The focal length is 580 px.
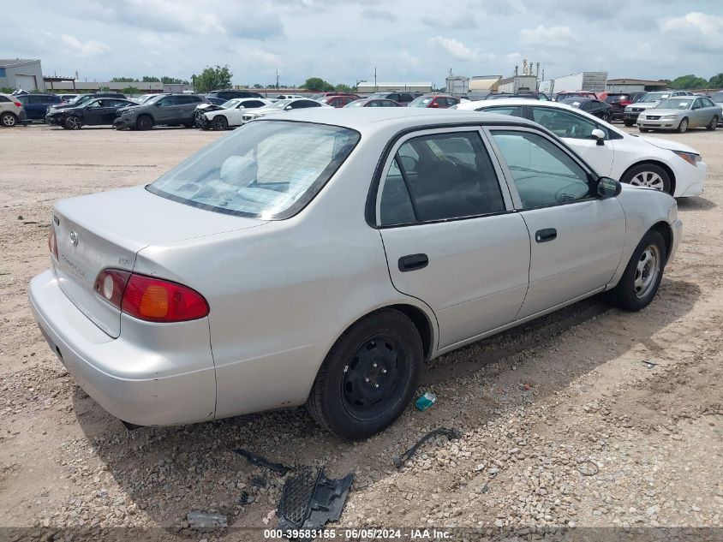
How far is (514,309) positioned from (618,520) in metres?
1.44

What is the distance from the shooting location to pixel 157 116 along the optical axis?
89.2ft

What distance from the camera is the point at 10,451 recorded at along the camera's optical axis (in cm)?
306

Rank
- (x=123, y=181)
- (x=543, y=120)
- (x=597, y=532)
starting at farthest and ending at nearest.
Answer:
(x=123, y=181), (x=543, y=120), (x=597, y=532)

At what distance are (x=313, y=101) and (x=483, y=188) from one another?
77.2 feet

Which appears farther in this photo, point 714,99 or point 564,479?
point 714,99

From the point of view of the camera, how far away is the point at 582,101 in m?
24.9

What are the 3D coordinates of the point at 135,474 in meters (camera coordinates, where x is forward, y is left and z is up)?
(2.88, 1.11, -1.01)

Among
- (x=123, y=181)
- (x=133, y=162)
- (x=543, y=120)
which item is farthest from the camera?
(x=133, y=162)

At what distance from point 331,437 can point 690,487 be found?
1.81 metres

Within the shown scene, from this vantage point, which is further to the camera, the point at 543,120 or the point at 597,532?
the point at 543,120

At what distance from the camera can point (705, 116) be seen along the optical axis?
81.0 ft

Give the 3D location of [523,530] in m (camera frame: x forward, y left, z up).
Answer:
(2.58, -0.72, -1.15)

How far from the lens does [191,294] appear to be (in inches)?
94.8

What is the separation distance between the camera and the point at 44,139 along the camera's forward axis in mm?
21165

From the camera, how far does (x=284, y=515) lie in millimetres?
2633

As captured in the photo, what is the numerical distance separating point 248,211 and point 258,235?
29 cm

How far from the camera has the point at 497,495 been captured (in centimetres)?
279

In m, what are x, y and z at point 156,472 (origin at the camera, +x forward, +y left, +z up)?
(2.90, 1.02, -1.00)

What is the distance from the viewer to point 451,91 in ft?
189

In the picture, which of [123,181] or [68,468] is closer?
[68,468]

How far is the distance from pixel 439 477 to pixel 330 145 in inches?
71.2

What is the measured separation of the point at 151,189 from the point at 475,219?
194 centimetres
